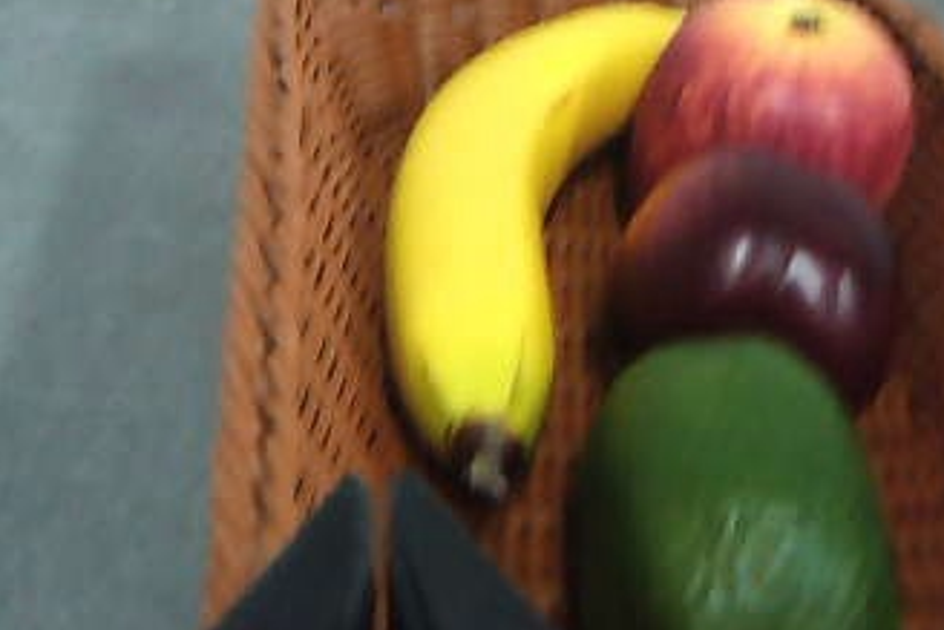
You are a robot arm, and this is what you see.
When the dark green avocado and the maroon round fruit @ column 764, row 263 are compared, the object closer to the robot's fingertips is the dark green avocado.
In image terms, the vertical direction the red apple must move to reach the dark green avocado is down.
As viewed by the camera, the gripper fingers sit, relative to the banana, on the left.
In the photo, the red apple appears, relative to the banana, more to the right.
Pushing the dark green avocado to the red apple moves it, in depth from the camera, farther
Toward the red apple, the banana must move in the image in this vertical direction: up.
